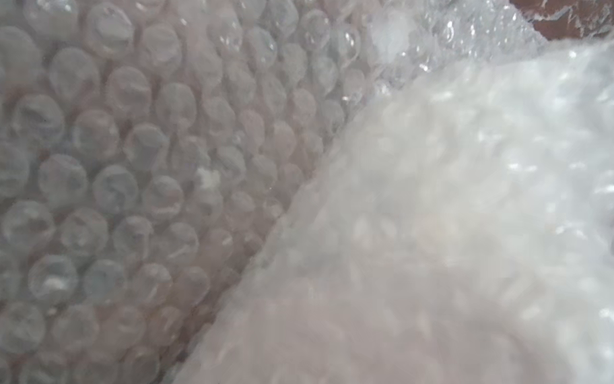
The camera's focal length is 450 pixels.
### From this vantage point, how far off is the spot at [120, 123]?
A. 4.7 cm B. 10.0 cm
B. 10.0 cm

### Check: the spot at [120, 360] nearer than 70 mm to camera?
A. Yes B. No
B. No

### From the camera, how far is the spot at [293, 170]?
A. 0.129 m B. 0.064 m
A. 0.129 m

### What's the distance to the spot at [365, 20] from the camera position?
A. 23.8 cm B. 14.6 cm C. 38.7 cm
B. 14.6 cm

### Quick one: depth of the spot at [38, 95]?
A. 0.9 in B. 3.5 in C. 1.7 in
B. 3.5 in

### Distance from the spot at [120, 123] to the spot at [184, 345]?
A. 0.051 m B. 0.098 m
A. 0.051 m

